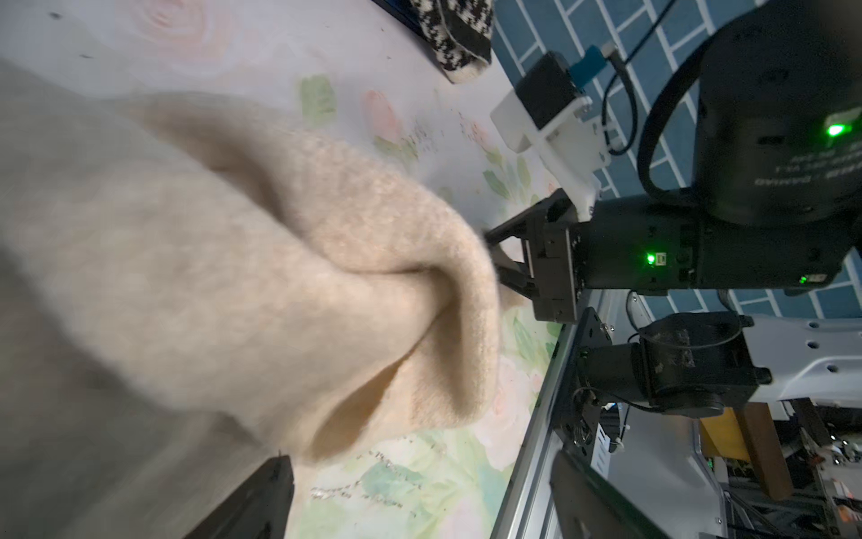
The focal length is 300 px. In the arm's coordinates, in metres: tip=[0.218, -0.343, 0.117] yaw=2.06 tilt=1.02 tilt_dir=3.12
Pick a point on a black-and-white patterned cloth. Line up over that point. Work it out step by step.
Black-and-white patterned cloth: pixel (456, 23)
Where the gripper would land: (310, 437)
Gap right in the image ≈ 0.083 m
Gap up in the image ≈ 0.354 m
Image right, in the arm's axes = (cos(yaw), sin(yaw)) = (cos(2.06), sin(2.06)) = (-0.470, 0.883)
Image up, in the arm's axes = (-sin(yaw), cos(yaw)) = (-0.883, -0.470)
Move = gap right * image right + gap up * image up = 0.083 * (-0.470, 0.883) + 0.354 * (-0.883, -0.470) = (-0.352, -0.093) m
Goal = tip + move = (0.218, -0.343) + (-0.352, -0.093) = (-0.134, -0.436) m
Distance to move = sqrt((-0.352)^2 + (-0.093)^2) = 0.364 m
Lined up before moving (within 0.02 m)? 0.364 >= 0.02, so no
